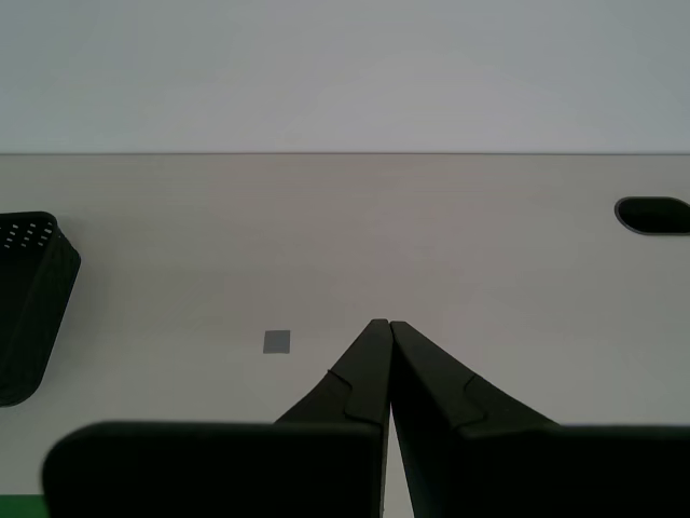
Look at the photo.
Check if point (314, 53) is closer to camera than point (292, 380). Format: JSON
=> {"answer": false}
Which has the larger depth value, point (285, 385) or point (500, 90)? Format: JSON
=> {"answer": "point (500, 90)"}
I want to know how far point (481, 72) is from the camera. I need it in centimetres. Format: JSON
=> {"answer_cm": 46.9}
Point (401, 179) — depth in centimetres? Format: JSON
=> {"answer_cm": 51.6}
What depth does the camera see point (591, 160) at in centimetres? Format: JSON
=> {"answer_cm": 53.9}
